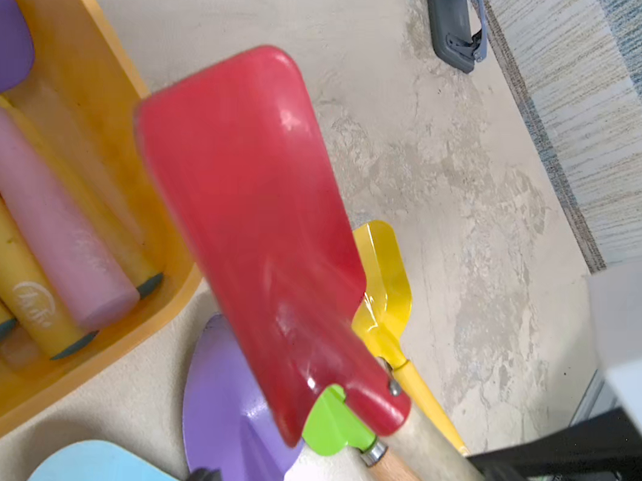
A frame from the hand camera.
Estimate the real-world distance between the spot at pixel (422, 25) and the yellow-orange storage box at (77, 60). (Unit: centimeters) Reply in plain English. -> The segment joining the spot at pixel (422, 25) and the yellow-orange storage box at (77, 60) has a length of 33.7cm.
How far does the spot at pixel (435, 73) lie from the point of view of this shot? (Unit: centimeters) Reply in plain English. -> Relative to the camera, the spot at pixel (435, 73) sits at a depth of 41.7cm.
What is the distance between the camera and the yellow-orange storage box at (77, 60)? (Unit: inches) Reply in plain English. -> In camera coordinates, the yellow-orange storage box at (77, 60) has a depth of 8.2in.
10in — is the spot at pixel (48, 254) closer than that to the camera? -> yes
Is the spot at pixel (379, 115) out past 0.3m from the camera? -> yes
